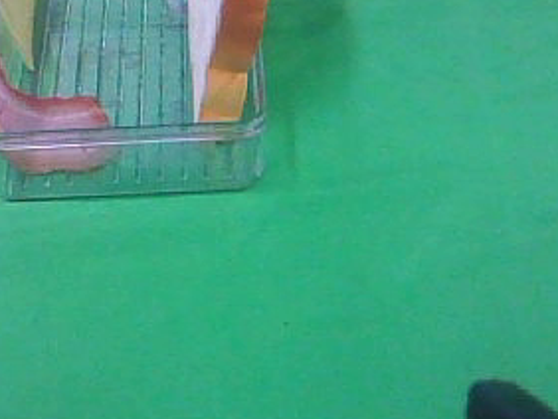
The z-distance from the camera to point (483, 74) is 19.9 in.
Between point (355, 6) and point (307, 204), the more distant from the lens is point (355, 6).
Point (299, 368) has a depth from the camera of 15.6 in.
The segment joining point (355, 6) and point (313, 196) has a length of 5.4 in.
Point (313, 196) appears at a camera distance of 17.9 in.
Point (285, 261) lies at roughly 16.9 in from the camera.
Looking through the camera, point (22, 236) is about 17.2 in away.
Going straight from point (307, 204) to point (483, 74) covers 4.9 in.
